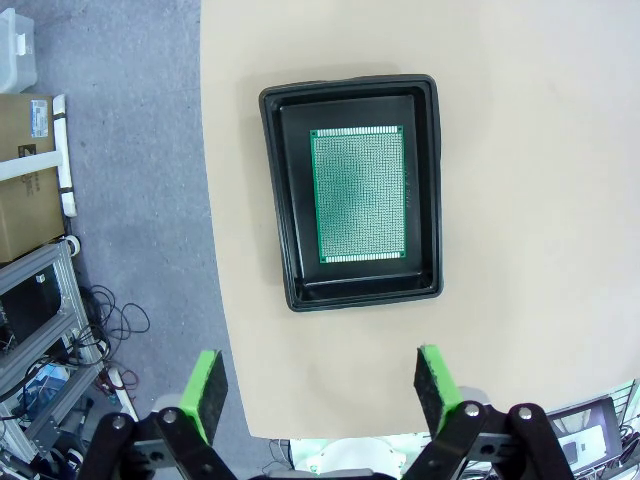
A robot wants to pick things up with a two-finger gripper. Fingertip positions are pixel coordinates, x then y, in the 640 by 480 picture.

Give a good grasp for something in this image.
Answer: [[408, 189], [444, 186]]

